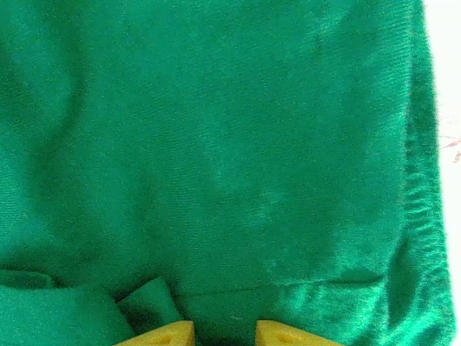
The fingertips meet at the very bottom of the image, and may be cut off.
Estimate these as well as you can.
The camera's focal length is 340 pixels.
distance from fingertips to the green cloth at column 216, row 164 (metres) ... 0.047
